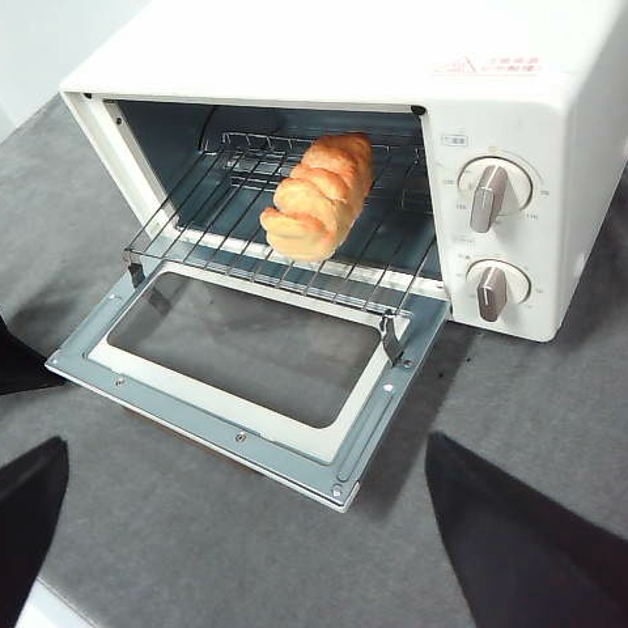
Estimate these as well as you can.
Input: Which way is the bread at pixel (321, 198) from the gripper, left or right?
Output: right
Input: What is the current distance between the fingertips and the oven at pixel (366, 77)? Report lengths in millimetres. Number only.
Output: 257
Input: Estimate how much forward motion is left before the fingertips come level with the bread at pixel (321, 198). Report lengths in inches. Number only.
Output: 11.6
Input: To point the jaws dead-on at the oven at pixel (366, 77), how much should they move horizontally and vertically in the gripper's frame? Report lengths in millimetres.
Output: right: 64 / up: 75
